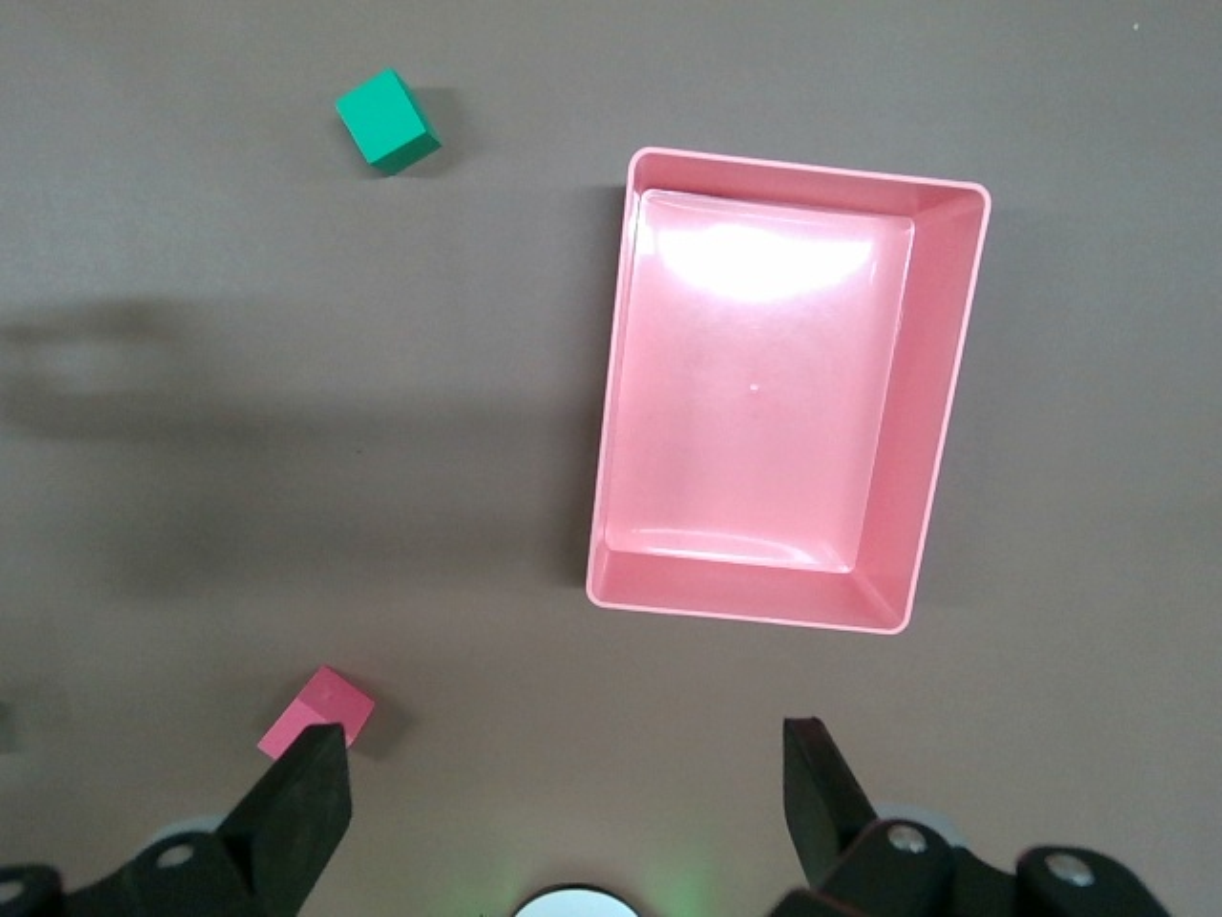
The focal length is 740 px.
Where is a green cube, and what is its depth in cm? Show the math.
Pixel: (388, 125)
Opposite edges: (355, 143), (418, 105)
Span in pixels = sqrt((418 - 355)**2 + (143 - 105)**2) = 74 px
Actual span ~ 5.3 cm
Distance from the camera = focal length * actual span / span in pixels = 740 * 5.3 / 74 = 53.0 cm
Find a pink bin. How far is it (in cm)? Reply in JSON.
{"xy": [795, 297], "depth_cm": 60.0}
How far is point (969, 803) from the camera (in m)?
0.70
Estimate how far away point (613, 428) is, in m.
0.63
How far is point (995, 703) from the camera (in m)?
0.68
